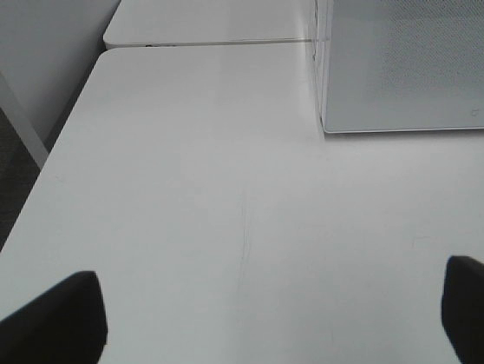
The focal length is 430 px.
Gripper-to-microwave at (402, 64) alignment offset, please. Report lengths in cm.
Right 13.7 cm, up 3.4 cm.
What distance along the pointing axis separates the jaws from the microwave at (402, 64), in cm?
Around 36.5 cm.
